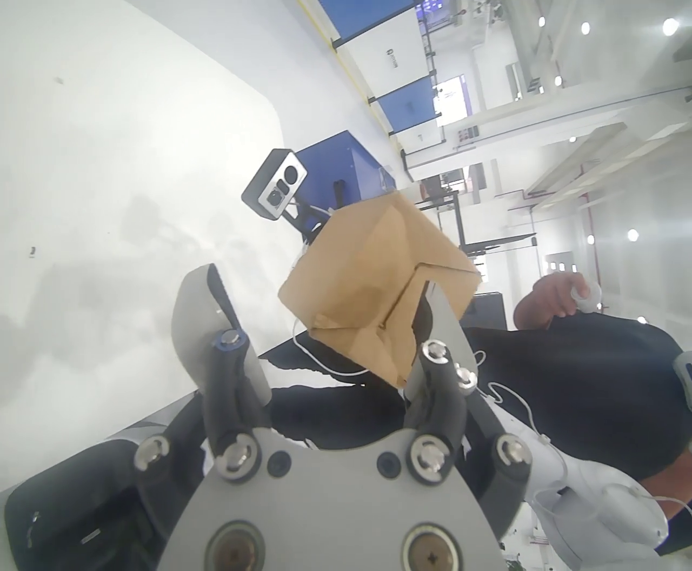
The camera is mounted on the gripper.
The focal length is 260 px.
Input: distance the surface at (584, 264) and the surface at (219, 5)
Answer in a sentence.
Output: The segment joining the surface at (584, 264) and the surface at (219, 5) has a length of 7.511 m.
Input: what is distance of the surface at (219, 5) to the camera
Answer in a sentence.
Output: Along the camera's viewing axis, the surface at (219, 5) is 1.500 m out.
Input: For this image, determine the depth of the surface at (381, 265). Answer in a sentence.
Output: Judging by eye, the surface at (381, 265) is 0.166 m from the camera.
Input: The surface at (584, 264): less than 10 m from camera? Answer yes or no.
Output: yes
Input: Find the depth of the surface at (221, 215). Answer in a sentence.
Output: The camera depth at the surface at (221, 215) is 0.464 m.
Input: Work out how far the surface at (231, 352) is from the camera's viewpoint. Answer in a sentence.
Output: The camera depth at the surface at (231, 352) is 0.087 m.
